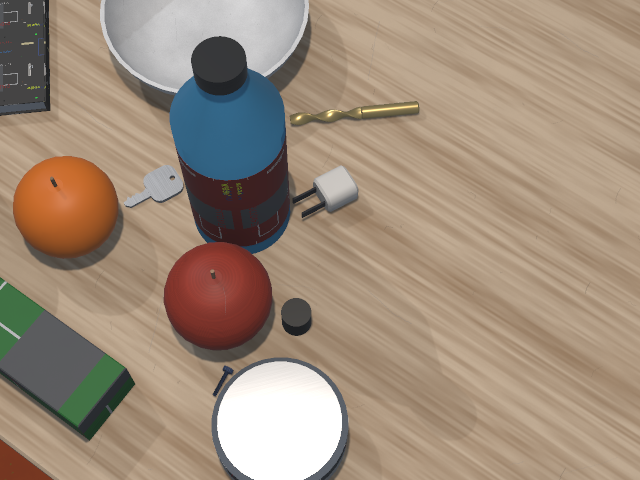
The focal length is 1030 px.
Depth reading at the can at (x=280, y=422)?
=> 636 millimetres
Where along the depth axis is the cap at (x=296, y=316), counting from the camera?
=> 681 millimetres
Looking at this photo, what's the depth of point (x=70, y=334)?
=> 658 millimetres
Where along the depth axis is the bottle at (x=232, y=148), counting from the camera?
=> 593 millimetres
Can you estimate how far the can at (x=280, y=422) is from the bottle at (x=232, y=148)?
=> 172 millimetres
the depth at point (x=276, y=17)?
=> 788 millimetres
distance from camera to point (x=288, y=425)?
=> 635 millimetres
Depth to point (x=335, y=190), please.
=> 719 millimetres
